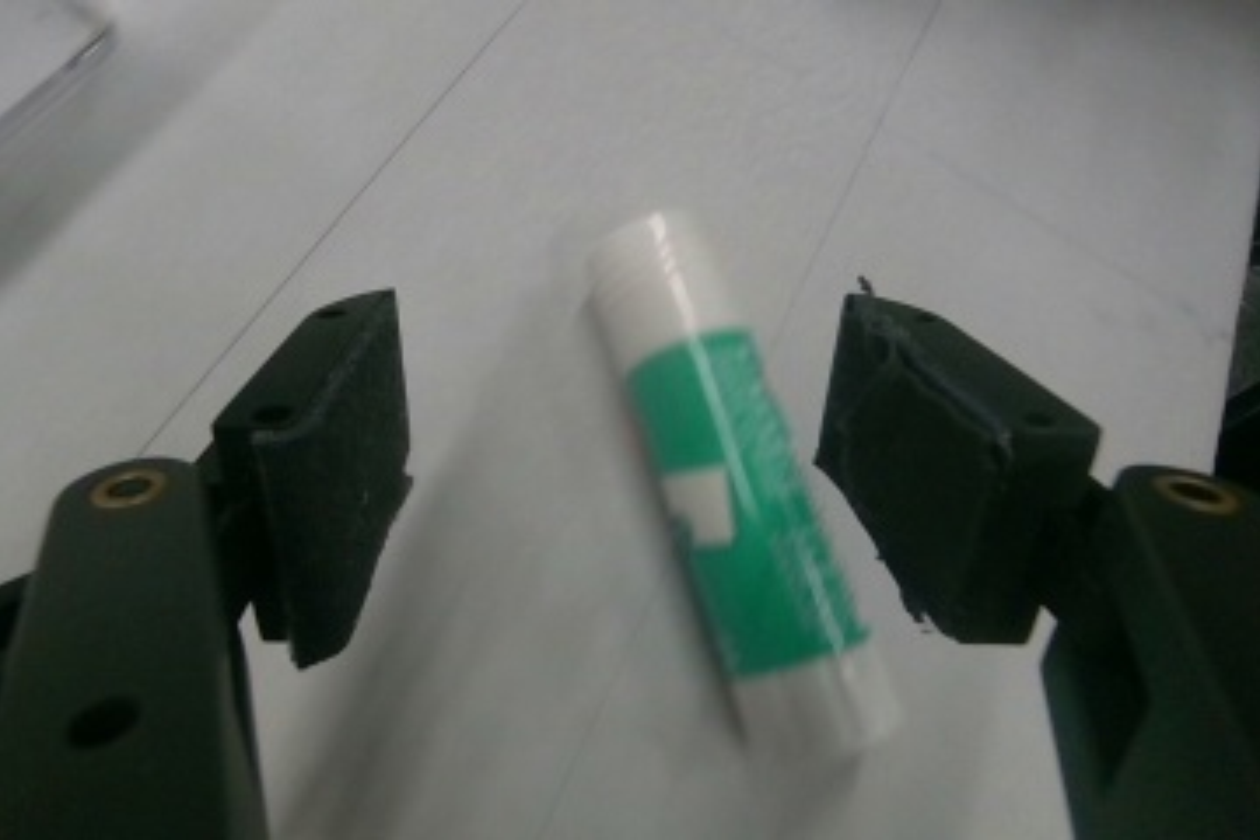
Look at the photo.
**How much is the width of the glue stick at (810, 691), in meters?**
0.022 m.

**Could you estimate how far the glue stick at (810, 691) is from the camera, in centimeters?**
12.2 cm.

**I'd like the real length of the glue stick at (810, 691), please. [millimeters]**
99 mm.

